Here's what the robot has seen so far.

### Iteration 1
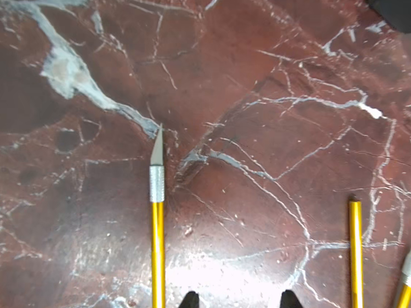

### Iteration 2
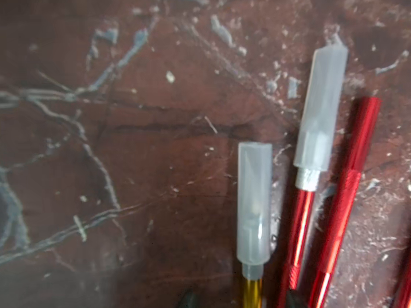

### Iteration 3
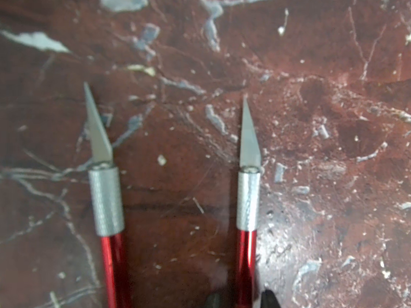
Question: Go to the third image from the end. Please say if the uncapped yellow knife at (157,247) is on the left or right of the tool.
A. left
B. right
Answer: A

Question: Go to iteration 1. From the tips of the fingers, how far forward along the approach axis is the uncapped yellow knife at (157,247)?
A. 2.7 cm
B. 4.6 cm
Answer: B

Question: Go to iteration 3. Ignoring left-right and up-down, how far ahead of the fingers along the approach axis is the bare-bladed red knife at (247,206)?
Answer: 0.9 cm.

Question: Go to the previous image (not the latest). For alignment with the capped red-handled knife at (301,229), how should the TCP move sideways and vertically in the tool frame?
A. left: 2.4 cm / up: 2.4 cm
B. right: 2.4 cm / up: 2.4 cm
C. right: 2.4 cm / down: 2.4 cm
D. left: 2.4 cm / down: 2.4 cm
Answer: B

